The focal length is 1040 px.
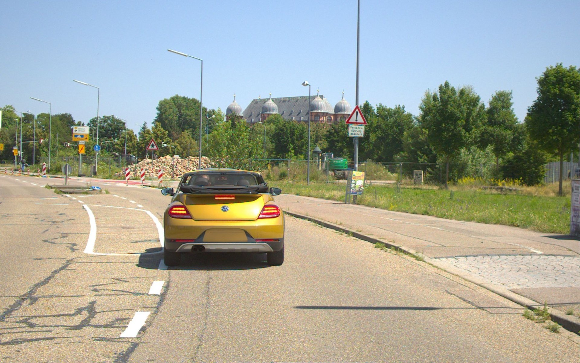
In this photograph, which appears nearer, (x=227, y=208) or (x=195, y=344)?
(x=195, y=344)

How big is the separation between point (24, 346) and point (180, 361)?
149cm

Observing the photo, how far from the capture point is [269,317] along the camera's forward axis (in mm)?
10489

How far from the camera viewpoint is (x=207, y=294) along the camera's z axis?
12.4 m

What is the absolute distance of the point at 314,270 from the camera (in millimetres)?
15337

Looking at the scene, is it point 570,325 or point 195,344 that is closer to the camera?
point 195,344

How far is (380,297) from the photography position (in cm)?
1227

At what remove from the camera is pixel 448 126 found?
221ft

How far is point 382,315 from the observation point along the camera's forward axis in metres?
10.7

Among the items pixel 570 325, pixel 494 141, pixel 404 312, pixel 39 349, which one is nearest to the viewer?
pixel 39 349

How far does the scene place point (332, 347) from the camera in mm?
8832

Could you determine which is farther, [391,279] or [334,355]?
[391,279]

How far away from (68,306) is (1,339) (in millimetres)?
2159

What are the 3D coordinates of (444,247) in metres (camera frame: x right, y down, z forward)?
(2.72, 1.21, 18.04)

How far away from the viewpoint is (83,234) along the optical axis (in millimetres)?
22242

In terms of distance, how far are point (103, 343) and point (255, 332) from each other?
141 centimetres

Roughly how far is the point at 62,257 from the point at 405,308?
7780 mm

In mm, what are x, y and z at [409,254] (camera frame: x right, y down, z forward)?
(2069, 1294, 17672)

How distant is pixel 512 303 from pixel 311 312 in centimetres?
243

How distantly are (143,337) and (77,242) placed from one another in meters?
11.2

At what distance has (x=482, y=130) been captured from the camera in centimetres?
6621

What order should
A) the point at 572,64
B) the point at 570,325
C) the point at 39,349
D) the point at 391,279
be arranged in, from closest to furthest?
the point at 39,349
the point at 570,325
the point at 391,279
the point at 572,64

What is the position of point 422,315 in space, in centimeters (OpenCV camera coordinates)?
(138, 141, 1065)
